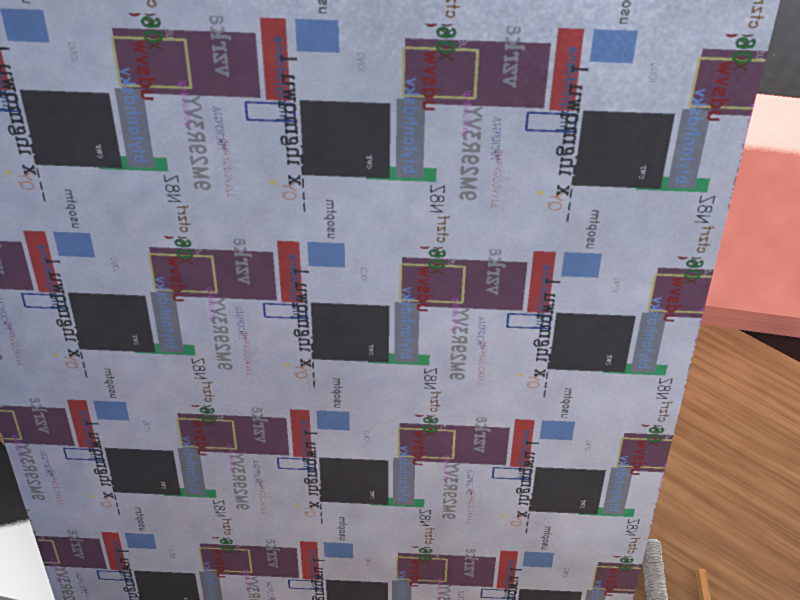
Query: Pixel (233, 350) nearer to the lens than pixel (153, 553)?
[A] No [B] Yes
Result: [B] Yes
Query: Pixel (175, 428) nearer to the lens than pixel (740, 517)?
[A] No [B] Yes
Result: [B] Yes
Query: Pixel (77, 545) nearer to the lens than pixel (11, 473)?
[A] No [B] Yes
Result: [B] Yes
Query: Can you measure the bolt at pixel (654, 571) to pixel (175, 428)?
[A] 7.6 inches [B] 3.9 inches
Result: [A] 7.6 inches
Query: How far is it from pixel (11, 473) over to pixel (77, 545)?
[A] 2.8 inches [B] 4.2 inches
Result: [B] 4.2 inches
